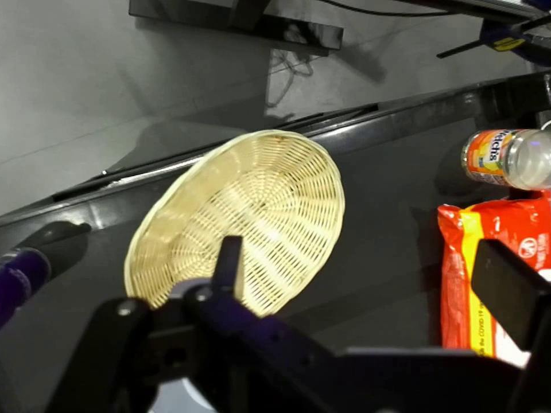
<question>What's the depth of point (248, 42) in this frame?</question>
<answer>Approx. 125.1 cm.</answer>
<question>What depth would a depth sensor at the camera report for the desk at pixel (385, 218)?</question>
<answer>Approx. 48.7 cm.</answer>
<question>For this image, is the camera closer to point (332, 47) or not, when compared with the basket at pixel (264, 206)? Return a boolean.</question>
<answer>False</answer>
